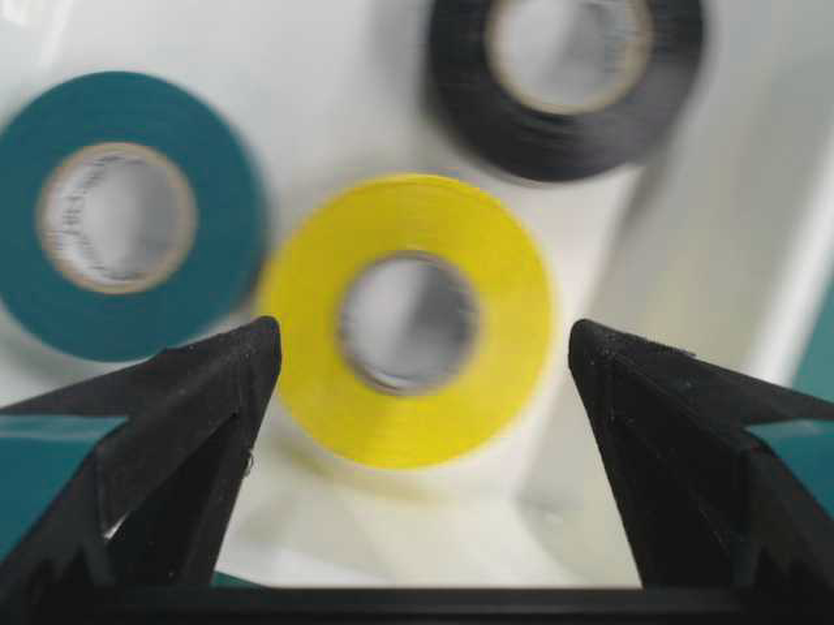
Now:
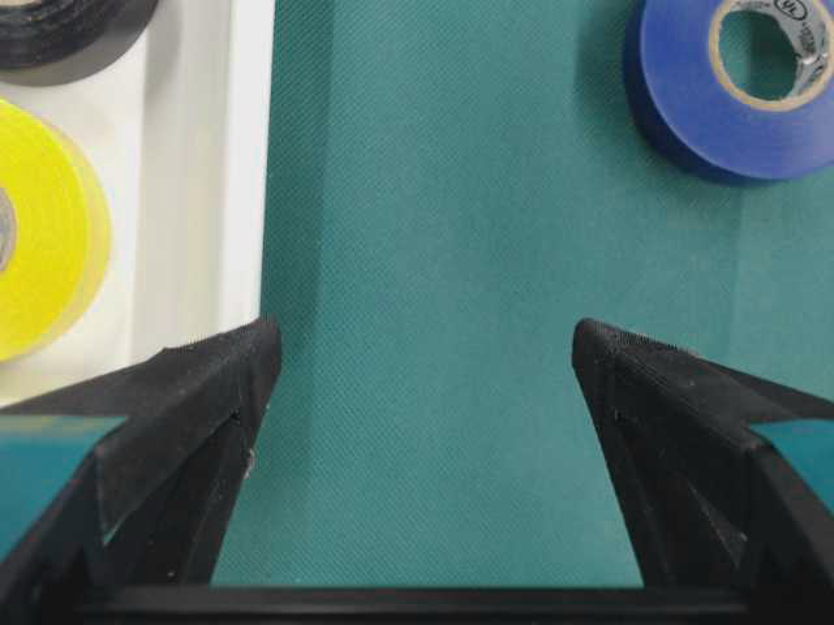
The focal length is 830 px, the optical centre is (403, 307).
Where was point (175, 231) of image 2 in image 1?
hidden
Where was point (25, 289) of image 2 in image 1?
[472, 408]
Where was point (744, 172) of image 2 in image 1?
out of view
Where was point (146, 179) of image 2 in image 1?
[593, 307]
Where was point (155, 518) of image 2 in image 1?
on the gripper
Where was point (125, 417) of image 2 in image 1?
on the gripper
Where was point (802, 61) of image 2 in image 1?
out of view
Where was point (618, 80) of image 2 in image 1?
out of view
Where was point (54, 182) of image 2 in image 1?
[531, 306]
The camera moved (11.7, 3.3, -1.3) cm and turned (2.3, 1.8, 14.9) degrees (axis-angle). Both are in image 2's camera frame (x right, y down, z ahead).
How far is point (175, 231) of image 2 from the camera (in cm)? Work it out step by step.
In image 1: hidden, so can't triangulate
Depth by eye ≈ 23.7 cm
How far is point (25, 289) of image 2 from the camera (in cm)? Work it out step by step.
In image 1: (472, 408)
Lens distortion: small
Corrected for the turn = (472, 408) rotated by (-2.3, -1.8, -14.9) degrees = (474, 423)
Parallax in x = 474 - 25 = 449 px
Pixels from centre = 474 - 403 = 71 px
Depth = (focal length · move right - pixels from centre · move ahead) / parallax = (830 · 11.7 - 71 · (-1.3)) / 449 = (9711 - (-92.3)) / 449 = 9803.3 / 449 = 21.8 cm
